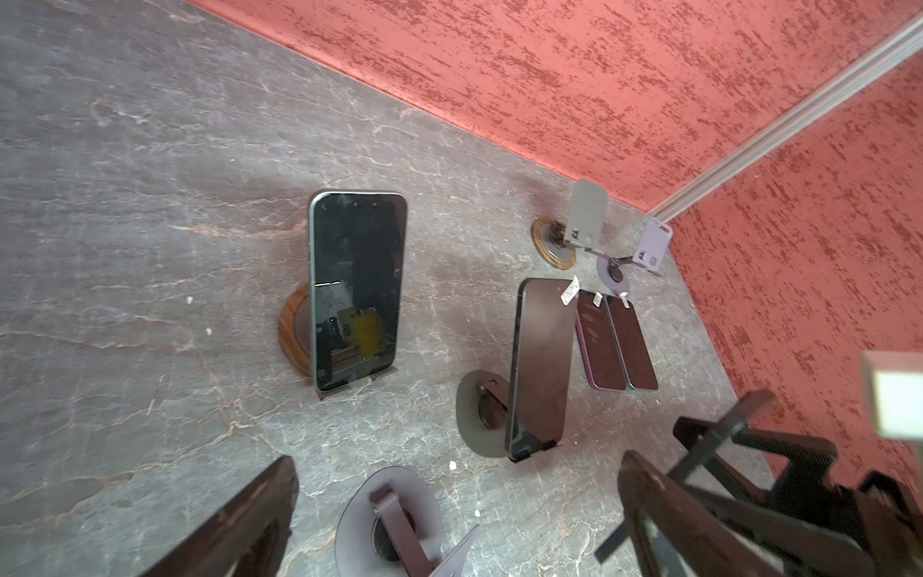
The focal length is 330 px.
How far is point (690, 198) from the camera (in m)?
0.810
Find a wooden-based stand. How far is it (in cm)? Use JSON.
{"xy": [288, 330], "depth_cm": 28.0}
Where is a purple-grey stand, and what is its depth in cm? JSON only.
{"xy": [390, 524], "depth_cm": 24.4}
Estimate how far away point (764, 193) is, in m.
0.695
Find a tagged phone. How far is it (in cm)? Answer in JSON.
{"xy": [542, 369], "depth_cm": 28.5}
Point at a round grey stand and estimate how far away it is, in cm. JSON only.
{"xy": [475, 415], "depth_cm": 33.9}
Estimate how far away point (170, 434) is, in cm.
22.0
